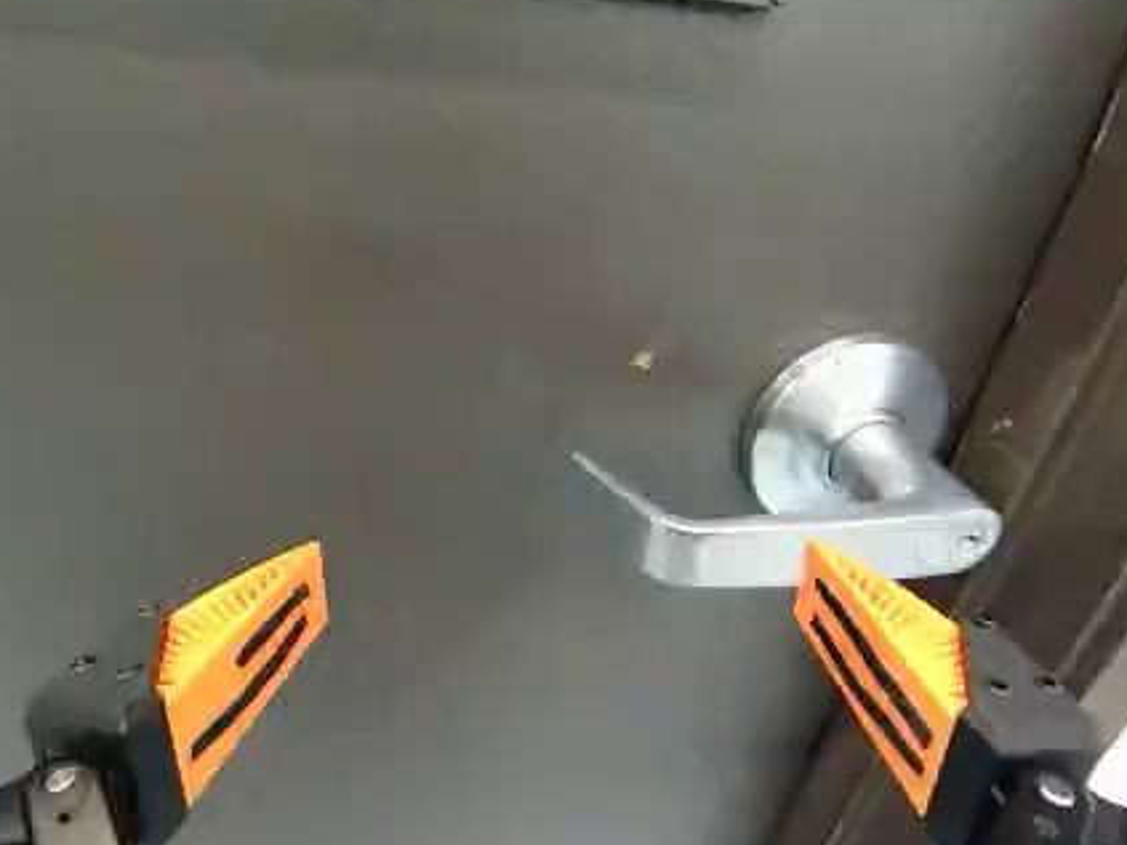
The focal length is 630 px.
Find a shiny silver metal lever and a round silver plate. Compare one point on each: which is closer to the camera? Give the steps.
Shiny silver metal lever: pixel (723, 555), depth ~ 19.3 cm
Round silver plate: pixel (795, 417), depth ~ 24.8 cm
Comparison: 19.3 < 24.8
Closer to the camera: shiny silver metal lever
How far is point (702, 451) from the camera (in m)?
0.260
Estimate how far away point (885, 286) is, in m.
0.241
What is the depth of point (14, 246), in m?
0.182
